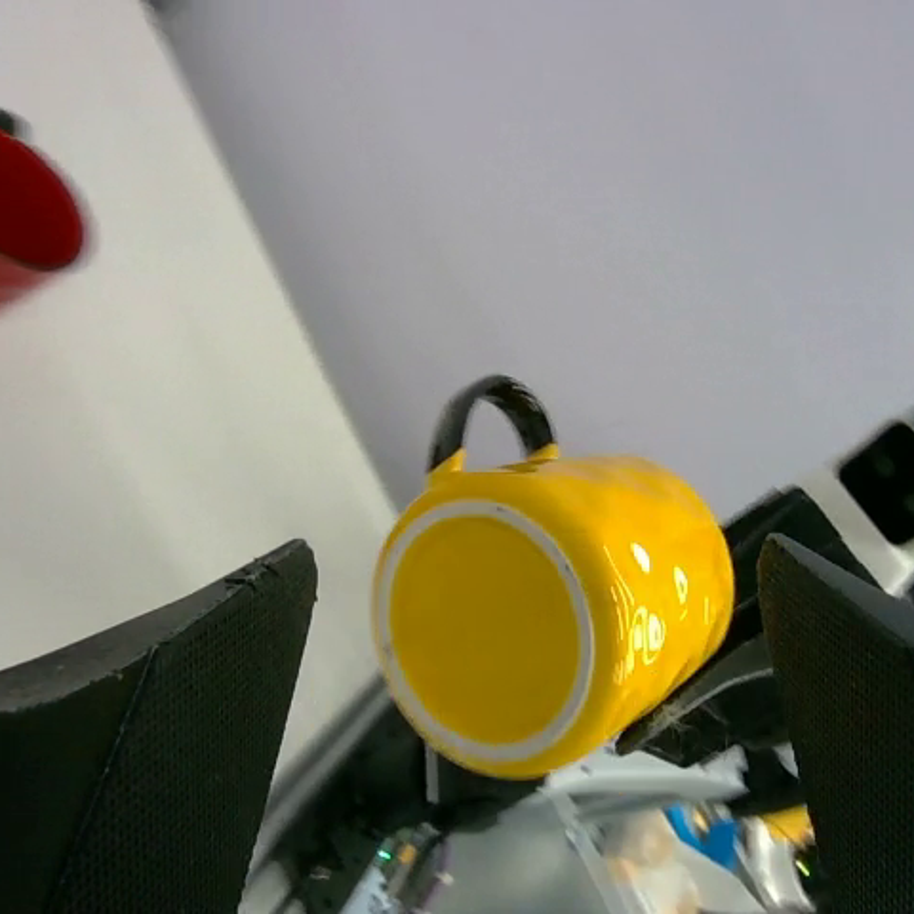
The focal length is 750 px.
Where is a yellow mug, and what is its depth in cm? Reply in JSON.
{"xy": [551, 591], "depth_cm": 18.8}
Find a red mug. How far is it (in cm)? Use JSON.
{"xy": [0, 218], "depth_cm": 43.7}
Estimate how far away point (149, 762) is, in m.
0.089
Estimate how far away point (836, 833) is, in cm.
10.7
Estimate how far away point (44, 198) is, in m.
0.434
